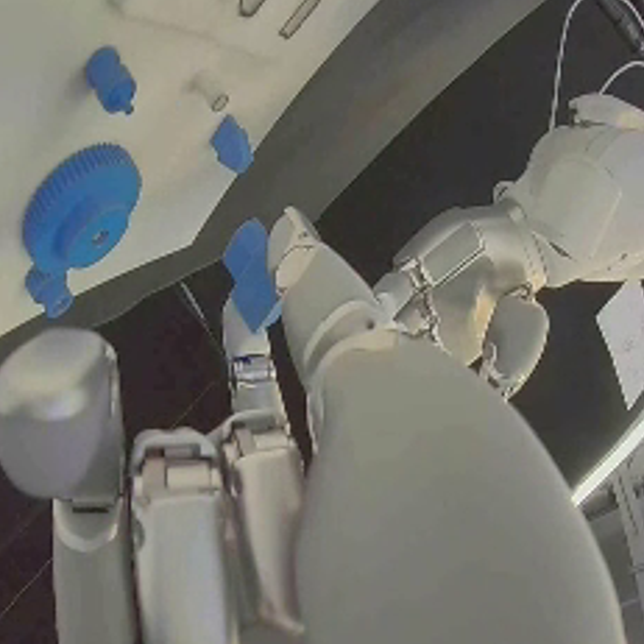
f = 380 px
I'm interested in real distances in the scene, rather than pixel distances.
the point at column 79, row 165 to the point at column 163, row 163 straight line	6.8 cm
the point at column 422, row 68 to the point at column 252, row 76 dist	29.1 cm
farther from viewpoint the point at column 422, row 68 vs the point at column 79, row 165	the point at column 422, row 68
